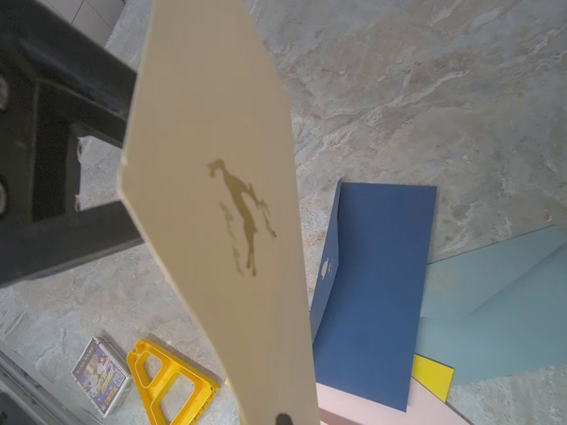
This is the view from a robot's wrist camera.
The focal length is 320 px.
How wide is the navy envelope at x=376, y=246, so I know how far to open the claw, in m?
0.113m

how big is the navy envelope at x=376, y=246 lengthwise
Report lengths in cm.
22.2cm

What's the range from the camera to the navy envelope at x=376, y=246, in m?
0.369m

